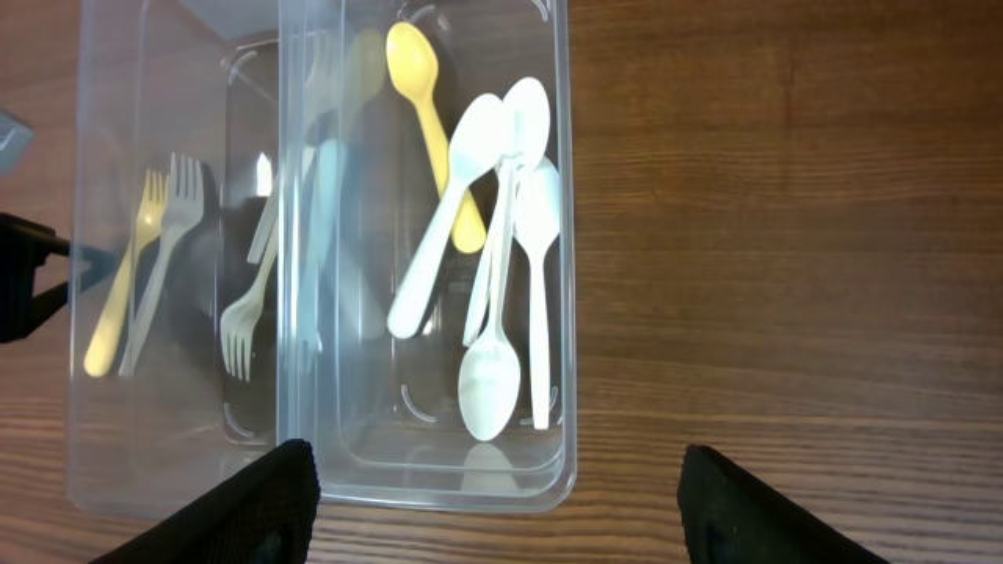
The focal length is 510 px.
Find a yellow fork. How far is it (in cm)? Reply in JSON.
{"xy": [102, 350], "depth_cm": 37.4}
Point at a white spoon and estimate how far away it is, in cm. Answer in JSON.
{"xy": [481, 135], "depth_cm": 30.7}
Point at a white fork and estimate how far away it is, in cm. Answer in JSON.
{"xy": [185, 193], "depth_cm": 37.8}
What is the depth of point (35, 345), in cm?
39.5
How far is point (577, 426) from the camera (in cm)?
30.2
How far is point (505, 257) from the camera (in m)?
0.309
